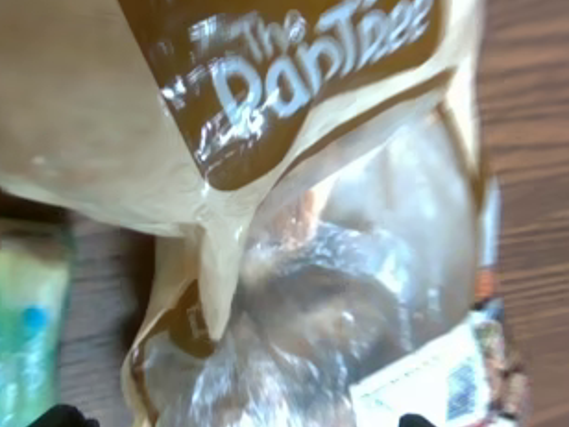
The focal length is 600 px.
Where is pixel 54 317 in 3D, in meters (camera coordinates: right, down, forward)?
(-0.062, 0.028, 0.157)

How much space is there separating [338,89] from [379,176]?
0.194 ft

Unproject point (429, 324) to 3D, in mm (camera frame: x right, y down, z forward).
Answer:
(43, 33, 182)

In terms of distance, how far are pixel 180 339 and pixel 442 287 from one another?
80mm

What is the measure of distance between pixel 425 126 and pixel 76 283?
11.7 centimetres

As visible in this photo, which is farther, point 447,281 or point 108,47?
point 447,281

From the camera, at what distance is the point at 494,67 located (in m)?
0.20

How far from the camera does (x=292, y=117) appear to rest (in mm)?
117

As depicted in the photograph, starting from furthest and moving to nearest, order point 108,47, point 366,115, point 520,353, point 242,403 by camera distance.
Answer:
point 520,353, point 242,403, point 366,115, point 108,47

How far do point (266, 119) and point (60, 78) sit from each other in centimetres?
4.1

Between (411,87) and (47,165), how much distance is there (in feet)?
0.28

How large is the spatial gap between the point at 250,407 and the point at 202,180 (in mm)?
79

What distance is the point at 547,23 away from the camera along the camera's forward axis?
0.19 meters

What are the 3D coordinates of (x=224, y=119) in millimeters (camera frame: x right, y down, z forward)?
(-11, -18, 113)

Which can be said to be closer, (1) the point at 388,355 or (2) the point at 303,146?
(2) the point at 303,146

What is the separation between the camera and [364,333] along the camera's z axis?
174mm

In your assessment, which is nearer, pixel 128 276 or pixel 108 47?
pixel 108 47

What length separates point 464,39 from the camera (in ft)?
0.53

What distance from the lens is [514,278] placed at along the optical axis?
23.2cm

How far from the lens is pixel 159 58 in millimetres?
110

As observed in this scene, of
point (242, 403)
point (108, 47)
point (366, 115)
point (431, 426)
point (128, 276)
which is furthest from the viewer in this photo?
point (128, 276)

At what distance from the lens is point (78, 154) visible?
11.5 cm

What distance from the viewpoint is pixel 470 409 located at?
0.20m
